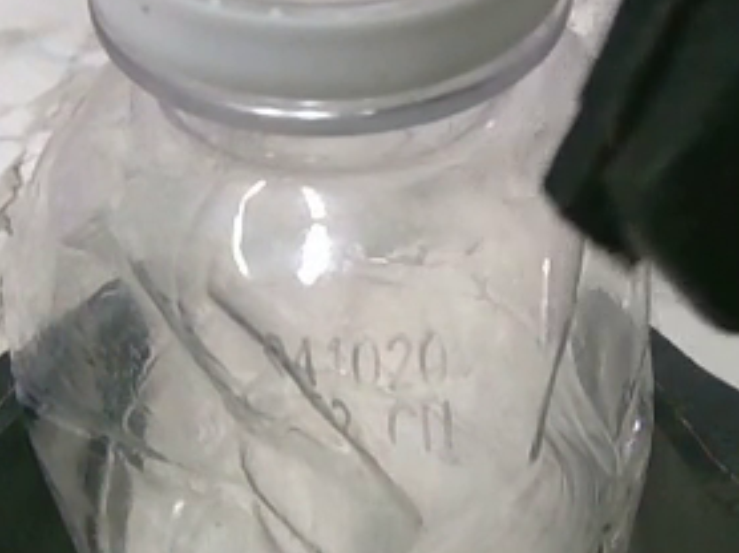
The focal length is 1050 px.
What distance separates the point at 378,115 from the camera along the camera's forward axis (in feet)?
0.22

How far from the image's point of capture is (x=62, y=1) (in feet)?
1.62

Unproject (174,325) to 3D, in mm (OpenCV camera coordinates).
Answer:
(-14, 3, 78)

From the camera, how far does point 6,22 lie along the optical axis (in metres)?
0.49

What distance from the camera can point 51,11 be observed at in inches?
19.35

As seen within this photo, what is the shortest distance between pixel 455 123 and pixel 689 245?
0.123ft

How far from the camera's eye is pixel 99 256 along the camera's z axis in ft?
0.26

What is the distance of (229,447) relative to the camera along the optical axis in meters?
0.08

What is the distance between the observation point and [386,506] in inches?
3.10

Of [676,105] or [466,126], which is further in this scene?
[466,126]

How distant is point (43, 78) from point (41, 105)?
16 mm

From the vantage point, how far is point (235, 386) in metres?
0.08

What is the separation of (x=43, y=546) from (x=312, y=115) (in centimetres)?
6.2

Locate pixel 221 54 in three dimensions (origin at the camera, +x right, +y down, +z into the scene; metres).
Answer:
(-0.009, -0.013, 0.062)

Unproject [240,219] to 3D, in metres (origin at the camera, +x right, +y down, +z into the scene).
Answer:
(-0.009, -0.004, 0.073)

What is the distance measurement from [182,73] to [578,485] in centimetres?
4.5

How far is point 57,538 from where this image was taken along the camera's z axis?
0.365 feet

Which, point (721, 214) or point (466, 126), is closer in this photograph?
point (721, 214)
